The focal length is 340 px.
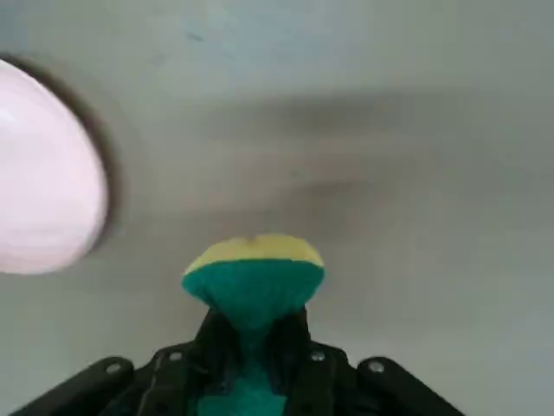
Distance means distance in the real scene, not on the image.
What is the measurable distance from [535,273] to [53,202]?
18.84 inches

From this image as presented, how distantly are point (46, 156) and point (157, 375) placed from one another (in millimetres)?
287

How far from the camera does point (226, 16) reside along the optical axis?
0.834 ft

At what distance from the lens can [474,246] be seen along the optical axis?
12.77 inches

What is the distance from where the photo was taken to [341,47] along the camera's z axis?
0.853 feet

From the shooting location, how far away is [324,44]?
260 millimetres

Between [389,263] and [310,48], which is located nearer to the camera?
[310,48]

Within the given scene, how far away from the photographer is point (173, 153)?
29.9cm

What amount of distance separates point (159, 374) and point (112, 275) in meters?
0.30

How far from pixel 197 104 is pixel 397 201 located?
197mm

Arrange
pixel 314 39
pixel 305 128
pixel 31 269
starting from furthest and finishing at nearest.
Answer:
pixel 31 269, pixel 305 128, pixel 314 39

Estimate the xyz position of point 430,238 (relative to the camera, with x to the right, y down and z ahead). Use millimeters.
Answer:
(146, 26, 323)

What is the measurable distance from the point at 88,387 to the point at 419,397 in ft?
0.29

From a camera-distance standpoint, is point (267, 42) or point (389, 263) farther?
point (389, 263)

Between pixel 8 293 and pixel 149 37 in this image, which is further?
pixel 8 293

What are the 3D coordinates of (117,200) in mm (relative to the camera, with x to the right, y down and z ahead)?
(-155, -10, 319)

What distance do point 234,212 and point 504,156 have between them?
24.6cm

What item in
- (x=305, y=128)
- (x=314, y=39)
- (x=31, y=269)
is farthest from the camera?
(x=31, y=269)

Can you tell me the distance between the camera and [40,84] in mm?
253

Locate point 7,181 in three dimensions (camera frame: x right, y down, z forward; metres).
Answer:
(-0.255, -0.028, 0.311)

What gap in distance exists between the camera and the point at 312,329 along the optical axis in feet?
1.22

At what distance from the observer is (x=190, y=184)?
0.31 m

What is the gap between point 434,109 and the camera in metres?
0.28
